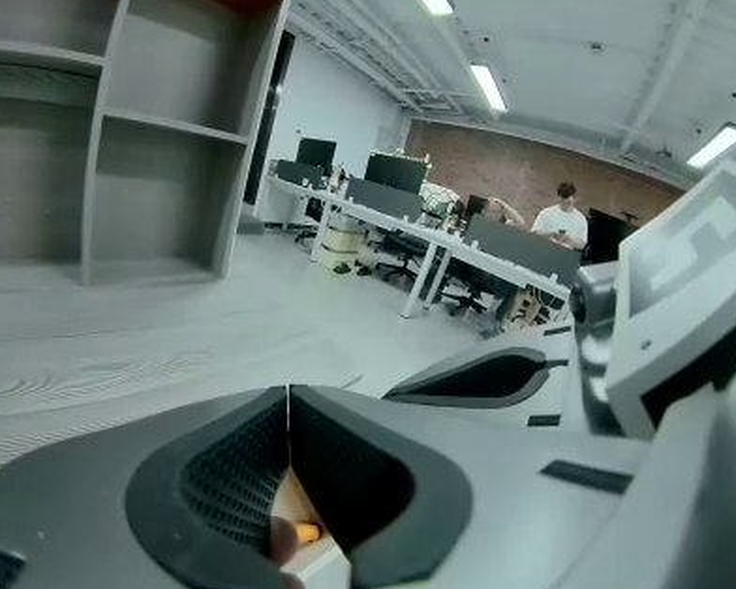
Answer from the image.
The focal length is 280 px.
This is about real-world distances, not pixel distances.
measured distance the spot at pixel (451,291) to the spot at pixel (434,81) ... 3.03 m
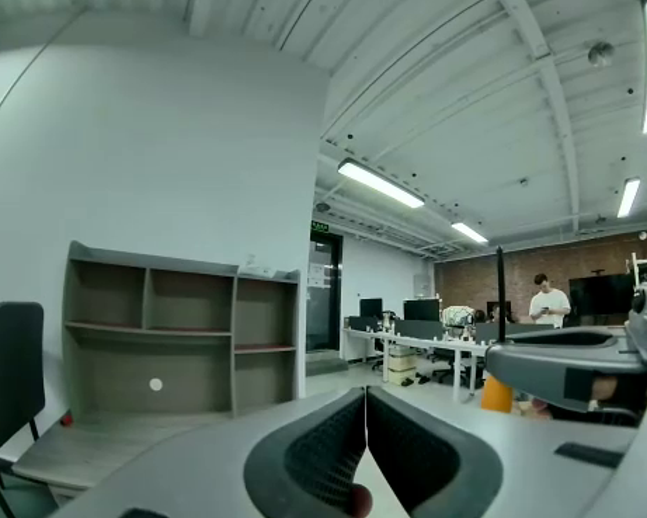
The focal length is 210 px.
measured distance the spot at pixel (458,139) to the spot at pixel (181,239) ... 2.49 m
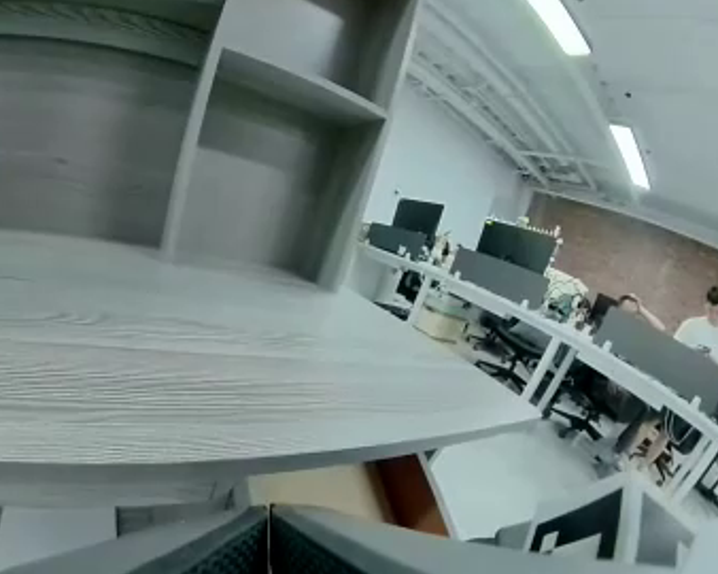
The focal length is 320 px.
measured distance the spot at pixel (247,402) to the spot at pixel (28,396) ... 0.10 m
